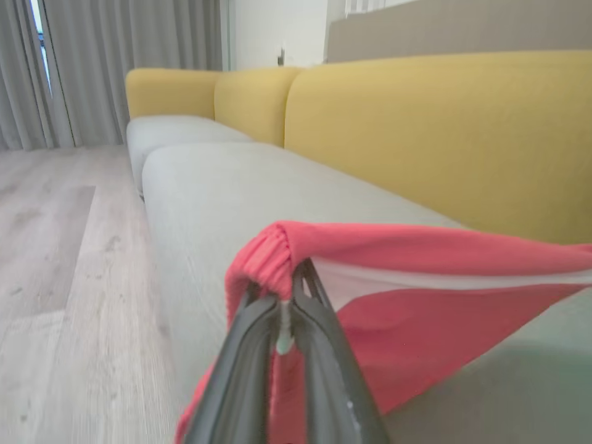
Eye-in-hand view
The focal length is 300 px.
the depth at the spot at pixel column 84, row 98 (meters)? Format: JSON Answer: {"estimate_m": 2.644}
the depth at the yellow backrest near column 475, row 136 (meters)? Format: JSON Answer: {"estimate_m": 0.638}
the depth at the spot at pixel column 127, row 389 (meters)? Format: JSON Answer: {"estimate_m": 0.594}
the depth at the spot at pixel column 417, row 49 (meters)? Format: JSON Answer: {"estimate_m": 1.113}
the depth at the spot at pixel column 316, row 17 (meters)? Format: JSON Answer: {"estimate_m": 1.595}
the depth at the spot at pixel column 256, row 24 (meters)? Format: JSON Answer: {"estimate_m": 2.247}
